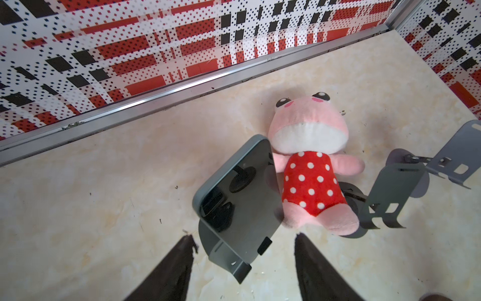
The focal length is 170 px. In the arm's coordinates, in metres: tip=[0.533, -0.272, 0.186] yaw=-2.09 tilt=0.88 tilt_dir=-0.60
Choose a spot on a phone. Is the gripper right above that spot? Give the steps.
Phone: at (242, 187)
Spot straight below the gripper: (236, 239)
Error right in the image: about 0.001 m
Error up in the image: about 0.034 m
Image right, in the arm's axes = (cos(yaw), sin(yaw)) = (cos(-2.09), sin(-2.09)) = (-0.496, -0.868)
Image up, in the arm's axes = (-sin(yaw), cos(yaw)) = (0.868, -0.496)
Move = error right * image right + error up * image up = 0.001 * (-0.496, -0.868) + 0.034 * (0.868, -0.496) = (0.029, -0.018) m
Target = tip + move = (0.533, -0.272) + (0.029, -0.018) = (0.562, -0.290) m
Distance to move = sqrt(0.029^2 + (-0.018)^2) = 0.034 m
Lined up (within 0.02 m)? 0.034 >= 0.02, so no
